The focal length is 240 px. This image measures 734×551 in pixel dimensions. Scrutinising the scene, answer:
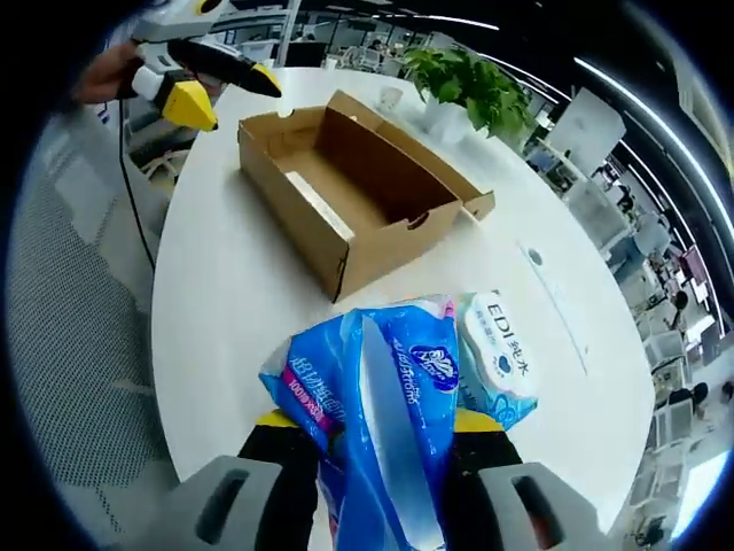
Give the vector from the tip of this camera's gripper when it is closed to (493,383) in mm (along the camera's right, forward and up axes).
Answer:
(79, 39, -14)

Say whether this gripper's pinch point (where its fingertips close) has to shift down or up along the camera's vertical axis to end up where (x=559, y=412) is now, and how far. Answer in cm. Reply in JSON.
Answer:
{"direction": "down", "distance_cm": 11.2}

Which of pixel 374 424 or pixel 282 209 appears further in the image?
pixel 282 209

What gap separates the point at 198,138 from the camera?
333 mm

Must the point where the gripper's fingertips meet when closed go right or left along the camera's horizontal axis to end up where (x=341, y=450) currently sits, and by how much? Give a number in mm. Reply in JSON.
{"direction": "left", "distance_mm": 24}

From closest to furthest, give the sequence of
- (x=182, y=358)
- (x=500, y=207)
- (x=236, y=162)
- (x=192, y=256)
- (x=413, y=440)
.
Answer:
1. (x=413, y=440)
2. (x=182, y=358)
3. (x=192, y=256)
4. (x=236, y=162)
5. (x=500, y=207)

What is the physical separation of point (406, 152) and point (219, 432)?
1.667 feet

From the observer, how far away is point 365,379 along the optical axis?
0.244ft

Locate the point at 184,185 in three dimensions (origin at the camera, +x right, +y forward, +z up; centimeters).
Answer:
(-30.8, 26.1, 17.4)

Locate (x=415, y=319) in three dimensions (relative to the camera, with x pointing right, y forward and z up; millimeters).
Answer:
(14, 91, -9)

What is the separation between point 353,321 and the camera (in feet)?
0.273

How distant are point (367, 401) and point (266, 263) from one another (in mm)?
216

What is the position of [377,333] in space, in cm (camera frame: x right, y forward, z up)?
(0.0, 8.3, -1.3)

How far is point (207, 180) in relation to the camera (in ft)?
0.908

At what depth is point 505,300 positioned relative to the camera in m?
0.315

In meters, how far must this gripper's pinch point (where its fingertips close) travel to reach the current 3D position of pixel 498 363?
0.098

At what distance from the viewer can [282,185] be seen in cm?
21.2

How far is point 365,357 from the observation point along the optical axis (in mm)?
78

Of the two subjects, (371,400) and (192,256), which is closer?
(371,400)

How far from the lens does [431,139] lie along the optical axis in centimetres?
56.1

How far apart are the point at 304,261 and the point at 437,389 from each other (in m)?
0.214

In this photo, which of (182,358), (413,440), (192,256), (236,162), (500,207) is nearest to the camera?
(413,440)

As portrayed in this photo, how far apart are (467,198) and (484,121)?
1.108 feet

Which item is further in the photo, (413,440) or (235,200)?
(235,200)

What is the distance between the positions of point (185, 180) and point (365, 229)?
316mm

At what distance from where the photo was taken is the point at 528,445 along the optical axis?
211mm

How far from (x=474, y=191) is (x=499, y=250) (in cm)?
10.9
